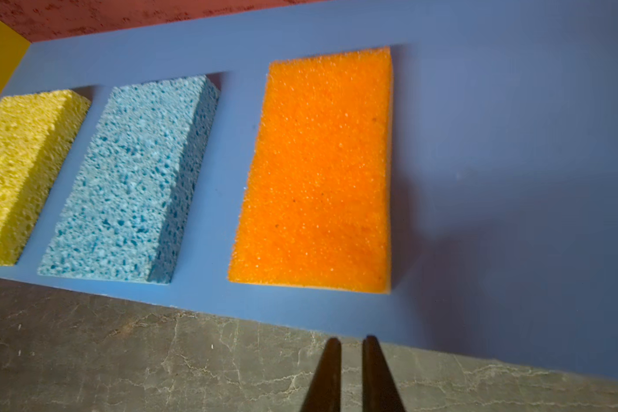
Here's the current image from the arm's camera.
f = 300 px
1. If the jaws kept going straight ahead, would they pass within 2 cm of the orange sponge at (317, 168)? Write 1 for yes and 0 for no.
0
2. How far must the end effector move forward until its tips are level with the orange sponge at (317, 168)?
2.6 in
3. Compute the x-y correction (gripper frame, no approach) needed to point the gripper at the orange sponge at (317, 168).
0.5 in left and 1.3 in up
